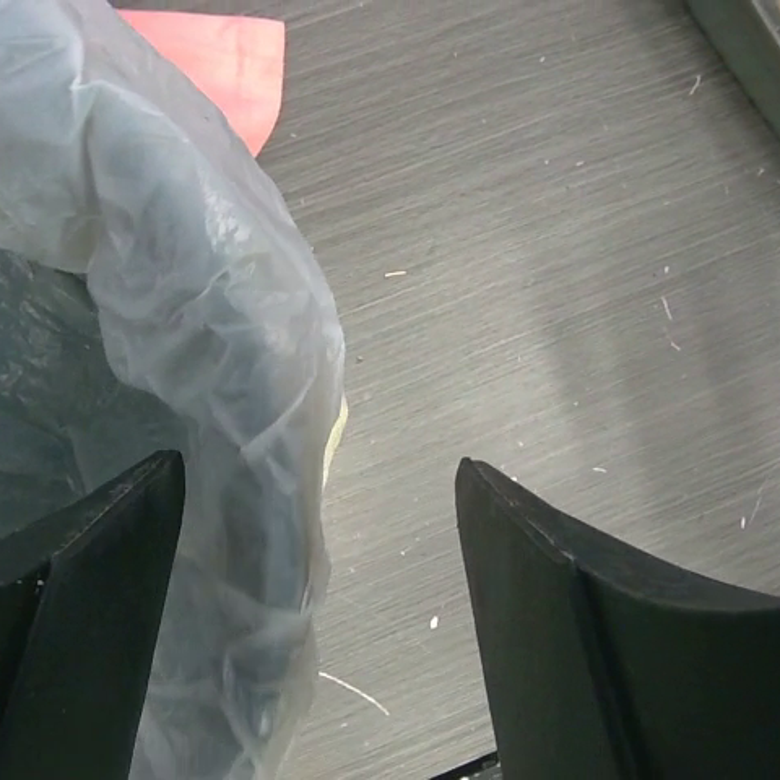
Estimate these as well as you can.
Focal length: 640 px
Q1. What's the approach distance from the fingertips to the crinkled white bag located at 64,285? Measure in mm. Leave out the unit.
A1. 180

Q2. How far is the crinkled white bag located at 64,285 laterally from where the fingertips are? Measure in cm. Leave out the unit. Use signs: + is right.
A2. -14.0

